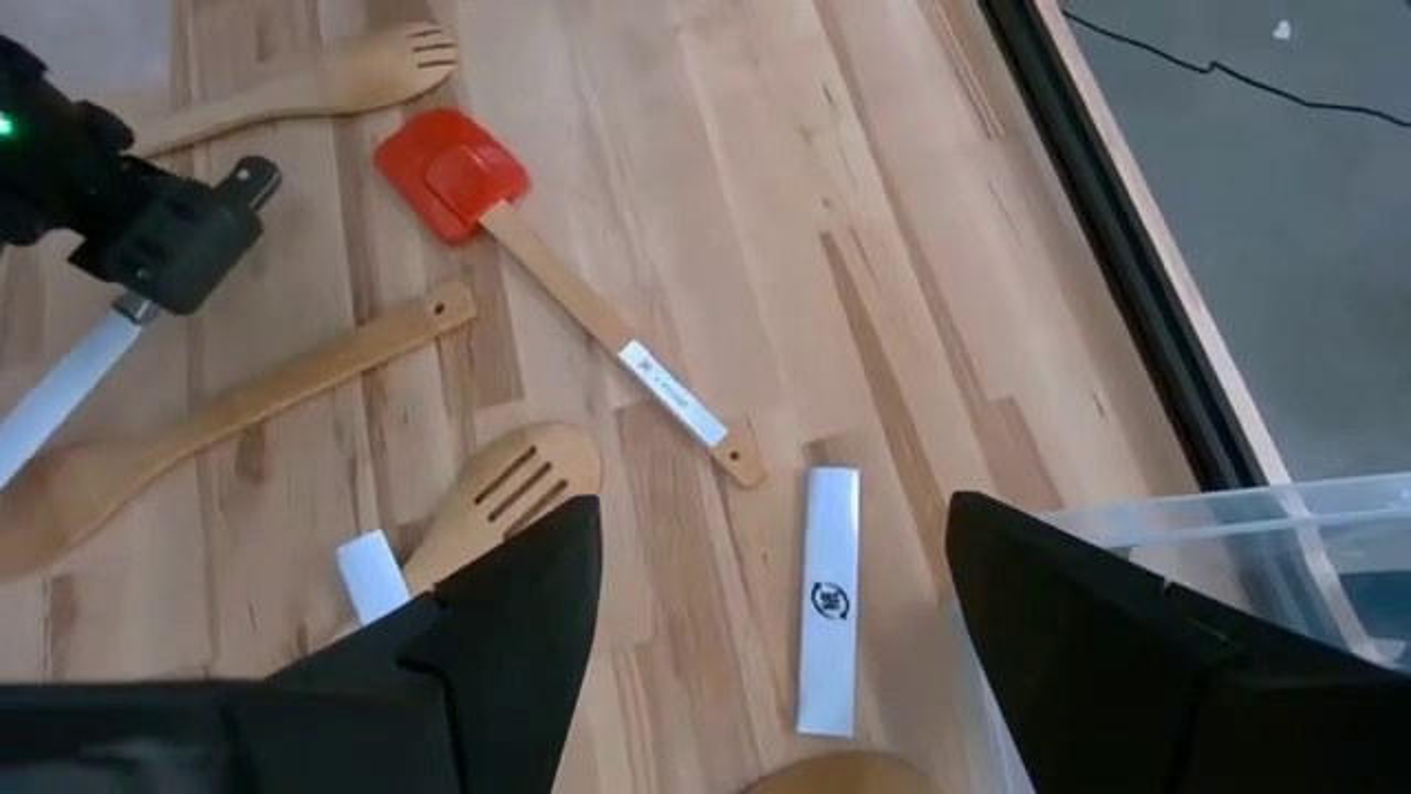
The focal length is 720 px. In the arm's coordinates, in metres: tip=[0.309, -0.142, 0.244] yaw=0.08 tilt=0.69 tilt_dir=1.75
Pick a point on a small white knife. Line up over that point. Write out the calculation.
Small white knife: pixel (825, 596)
Where the gripper would land: (782, 602)
Offset right in the image ≈ 0.021 m
Offset up in the image ≈ 0.002 m
Image right, in the arm's axes = (cos(yaw), sin(yaw)) = (cos(0.08), sin(0.08)) = (0.997, 0.080)
Image up, in the arm's axes = (-sin(yaw), cos(yaw)) = (-0.080, 0.997)
Move = offset right * image right + offset up * image up = 0.021 * (0.997, 0.080) + 0.002 * (-0.080, 0.997) = (0.021, 0.004) m
Goal = tip + move = (0.309, -0.142) + (0.021, 0.004) = (0.330, -0.138) m
Distance to move = sqrt(0.021^2 + 0.004^2) = 0.021 m
Already lined up (within 0.02 m)? 0.021 >= 0.02, so no
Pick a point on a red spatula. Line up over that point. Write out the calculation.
Red spatula: pixel (457, 170)
Where the gripper would land: (782, 602)
Offset right in the image ≈ -0.184 m
Offset up in the image ≈ 0.244 m
Image right, in the arm's axes = (cos(yaw), sin(yaw)) = (cos(0.08), sin(0.08)) = (0.997, 0.080)
Image up, in the arm's axes = (-sin(yaw), cos(yaw)) = (-0.080, 0.997)
Move = offset right * image right + offset up * image up = -0.184 * (0.997, 0.080) + 0.244 * (-0.080, 0.997) = (-0.203, 0.229) m
Goal = tip + move = (0.309, -0.142) + (-0.203, 0.229) = (0.106, 0.087) m
Distance to move = sqrt((-0.203)^2 + 0.229^2) = 0.306 m
Already lined up (within 0.02 m)? 0.306 >= 0.02, so no
